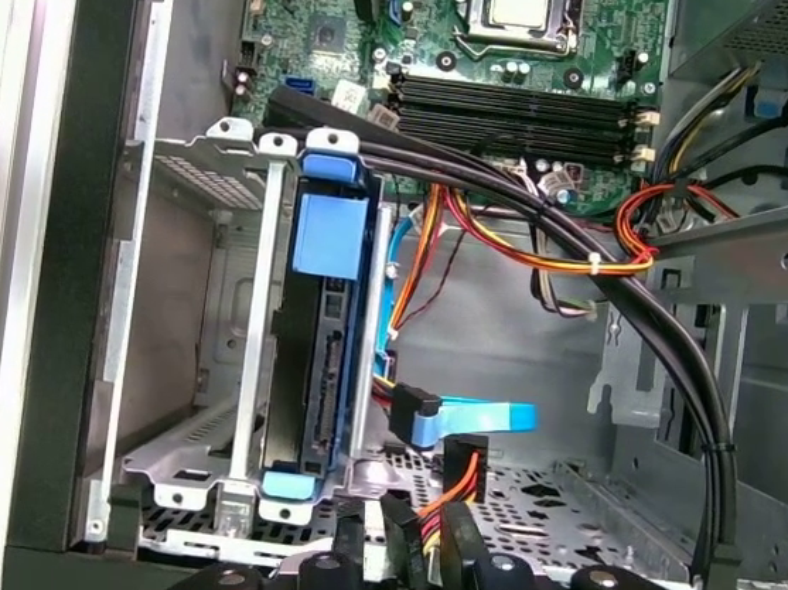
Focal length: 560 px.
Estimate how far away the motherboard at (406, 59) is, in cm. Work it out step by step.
Actual size: about 24.5 cm
Endpoints: (242, 38), (658, 91)
Apparent size = sqrt((658 - 242)^2 + (91 - 38)^2) = 419 px
Distance from the camera = focal length * actual size / apparent size = 560 * 24.5 / 419 = 32.7 cm
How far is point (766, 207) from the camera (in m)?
0.334
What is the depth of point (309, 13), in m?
0.327
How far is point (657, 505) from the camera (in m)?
0.275
